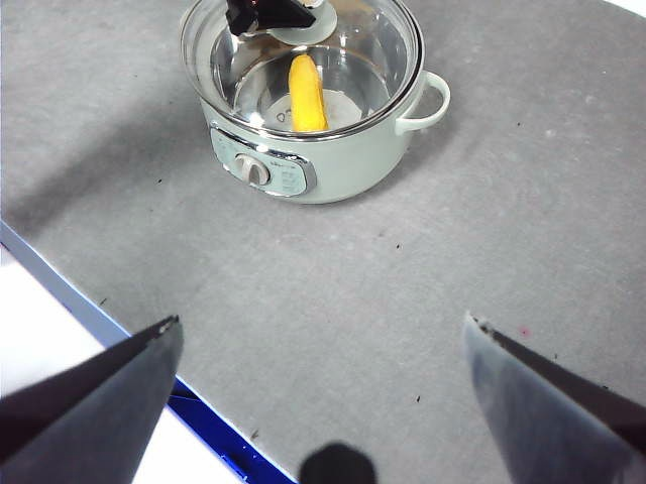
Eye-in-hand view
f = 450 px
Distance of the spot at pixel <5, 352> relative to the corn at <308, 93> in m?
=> 0.425 metres.
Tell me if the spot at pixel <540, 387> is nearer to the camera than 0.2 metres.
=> Yep.
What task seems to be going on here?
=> A robot seems to be putting food in a pot or handling the pot's lid.
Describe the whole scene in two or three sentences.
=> A pale pot with a control knob on its front and a side handle sits on a grey surface, with a long yellow object visible inside it and a black object at its top edge. Two grey gripper fingers reach in from the lower left and right, with empty surface between them. A blue edge and a white area are visible at the lower left.
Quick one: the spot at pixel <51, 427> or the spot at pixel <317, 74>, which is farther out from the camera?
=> The spot at pixel <317, 74>.
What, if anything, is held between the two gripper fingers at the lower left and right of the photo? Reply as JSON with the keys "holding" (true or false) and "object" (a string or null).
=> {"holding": false, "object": null}
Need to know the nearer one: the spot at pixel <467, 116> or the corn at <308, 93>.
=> The corn at <308, 93>.
